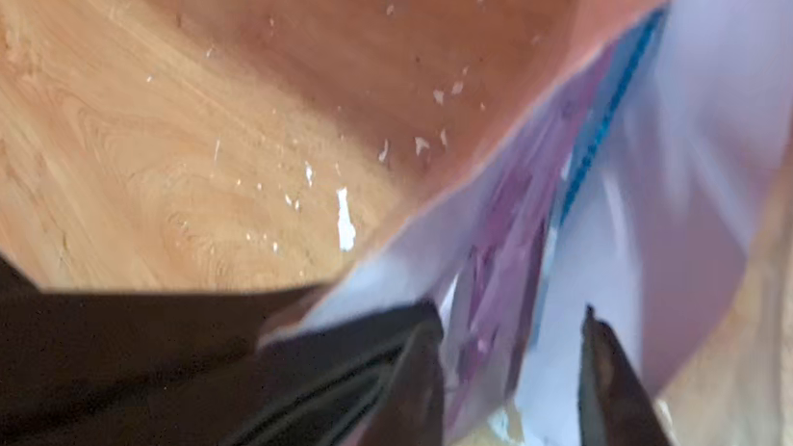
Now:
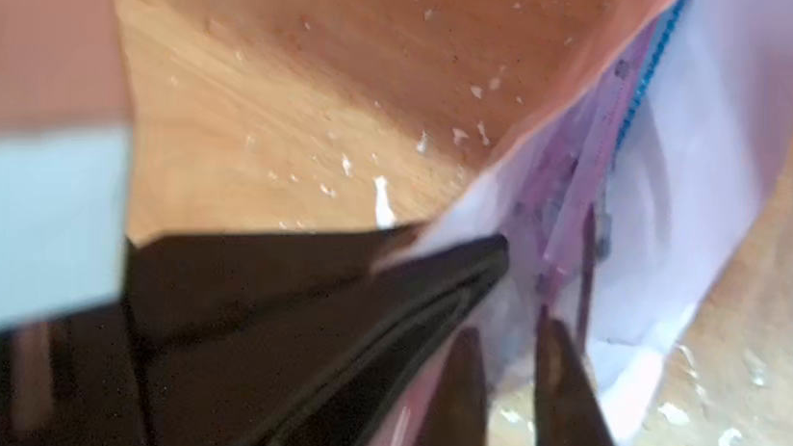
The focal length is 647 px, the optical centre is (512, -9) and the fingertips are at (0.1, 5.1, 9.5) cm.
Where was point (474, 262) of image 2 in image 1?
[391, 335]
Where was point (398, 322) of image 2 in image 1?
[287, 409]
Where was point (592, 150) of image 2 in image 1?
[538, 199]
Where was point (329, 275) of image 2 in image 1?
[202, 351]
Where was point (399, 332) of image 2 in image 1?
[289, 421]
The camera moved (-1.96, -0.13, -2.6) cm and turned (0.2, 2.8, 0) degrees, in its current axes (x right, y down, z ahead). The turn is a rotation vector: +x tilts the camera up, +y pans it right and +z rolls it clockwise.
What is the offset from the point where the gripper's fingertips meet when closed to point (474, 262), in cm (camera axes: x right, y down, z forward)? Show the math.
Same point in image 1: (391, 335)
Lens distortion: small
Without the rotation = (391, 335) rotated by (-0.2, -2.8, 0) degrees = (358, 342)
Shift in x = 358 − 474 = -116 px
Pixels from centre = 358 − 512 = -154 px
Depth = (focal length × move right − pixels from centre × move ahead) ÷ shift = (647 × (-1.96) − (-154) × (-2.6)) ÷ (-116) = (-1268.12 − 400.4) ÷ (-116) = -1668.52 ÷ (-116) = 14.4 cm
Right of the camera ≈ -0.8 cm
Down from the camera ≈ 5.6 cm
Offset = (right, down, depth) − fingertips = (-0.8, 5.6, 14.4) − (0.1, 5.1, 9.5) = (-0.9, 0.5, 4.9) cm
Would the fingertips close on that exact spot? no
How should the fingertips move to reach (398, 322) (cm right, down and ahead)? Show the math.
Same point in image 1: (287, 409)
Lens distortion: small
Without the rotation = (287, 409) rotated by (-0.2, -2.8, 0) degrees = (250, 420)
Shift in x = 250 − 398 = -148 px
Pixels from centre = 250 − 512 = -262 px
Depth = (focal length × move right − pixels from centre × move ahead) ÷ shift = (647 × (-1.96) − (-262) × (-2.6)) ÷ (-148) = (-1268.12 − 681.2) ÷ (-148) = -1949.32 ÷ (-148) = 13.2 cm
Right of the camera ≈ -2.3 cm
Down from the camera ≈ 6.3 cm
Offset = (right, down, depth) − fingertips = (-2.3, 6.3, 13.2) − (0.1, 5.1, 9.5) = (-2.4, 1.2, 3.7) cm
Would the fingertips close on that exact spot? no
